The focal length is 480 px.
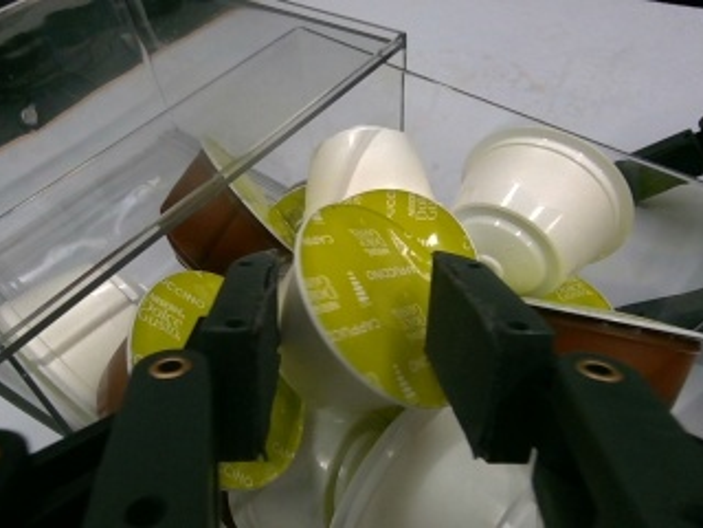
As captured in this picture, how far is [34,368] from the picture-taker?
110 mm

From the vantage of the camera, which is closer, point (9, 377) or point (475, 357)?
point (475, 357)

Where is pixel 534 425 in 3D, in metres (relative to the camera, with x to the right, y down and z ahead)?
(0.026, 0.023, 0.072)

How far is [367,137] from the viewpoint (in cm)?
17.0

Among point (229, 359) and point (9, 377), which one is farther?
point (9, 377)

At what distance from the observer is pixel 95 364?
4.74 inches

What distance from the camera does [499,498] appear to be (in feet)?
0.34

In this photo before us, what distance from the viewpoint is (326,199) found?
0.16 meters

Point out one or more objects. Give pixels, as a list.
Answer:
- clear acrylic box (172,141)
- white plastic coffee capsule (356,306)

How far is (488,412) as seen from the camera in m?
0.07

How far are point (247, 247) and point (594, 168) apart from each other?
107mm

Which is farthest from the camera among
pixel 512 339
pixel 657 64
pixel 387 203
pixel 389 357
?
pixel 657 64

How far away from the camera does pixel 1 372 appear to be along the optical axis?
99 mm

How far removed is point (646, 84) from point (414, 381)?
352 millimetres

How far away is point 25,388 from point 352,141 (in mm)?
124

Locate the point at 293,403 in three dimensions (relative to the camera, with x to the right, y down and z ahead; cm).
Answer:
(-1.5, 3.5, 11.9)

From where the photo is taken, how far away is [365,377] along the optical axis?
9.1 cm

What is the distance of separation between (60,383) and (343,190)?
0.329 ft
